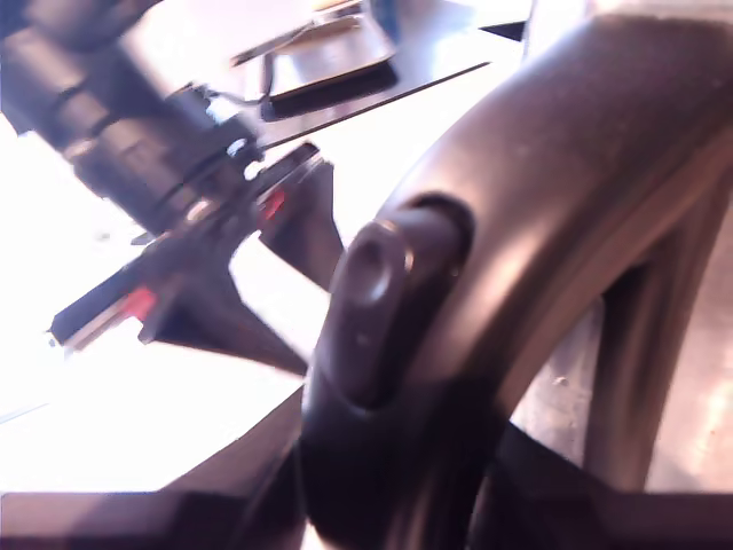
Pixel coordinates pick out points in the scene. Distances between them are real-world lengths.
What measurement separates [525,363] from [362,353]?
2.5 centimetres

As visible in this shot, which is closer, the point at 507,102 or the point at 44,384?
the point at 507,102

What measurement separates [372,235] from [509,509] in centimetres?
4.7

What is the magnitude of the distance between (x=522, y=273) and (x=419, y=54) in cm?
68.5

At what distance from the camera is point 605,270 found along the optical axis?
8.1cm

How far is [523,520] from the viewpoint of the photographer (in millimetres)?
75

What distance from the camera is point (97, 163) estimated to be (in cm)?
20.9

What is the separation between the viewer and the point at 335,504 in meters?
0.09

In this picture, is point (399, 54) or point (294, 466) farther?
point (399, 54)

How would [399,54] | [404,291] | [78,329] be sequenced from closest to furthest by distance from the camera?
1. [404,291]
2. [78,329]
3. [399,54]

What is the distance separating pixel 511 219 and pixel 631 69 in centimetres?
3.5

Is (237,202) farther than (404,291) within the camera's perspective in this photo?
Yes

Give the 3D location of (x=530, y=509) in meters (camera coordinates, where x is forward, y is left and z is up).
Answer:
(0.072, -0.022, -0.032)

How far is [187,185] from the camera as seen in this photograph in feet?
0.69

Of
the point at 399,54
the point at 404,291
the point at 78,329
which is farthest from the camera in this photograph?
the point at 399,54

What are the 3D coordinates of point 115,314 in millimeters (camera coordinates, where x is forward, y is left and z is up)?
(191, 94, -14)

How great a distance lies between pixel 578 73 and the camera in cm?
8.8

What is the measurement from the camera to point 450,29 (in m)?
0.74

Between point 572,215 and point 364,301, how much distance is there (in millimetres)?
33

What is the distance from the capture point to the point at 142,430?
33.7 centimetres

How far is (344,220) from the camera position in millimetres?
472

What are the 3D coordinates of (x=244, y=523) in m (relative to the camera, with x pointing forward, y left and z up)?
(0.072, 0.018, -0.034)
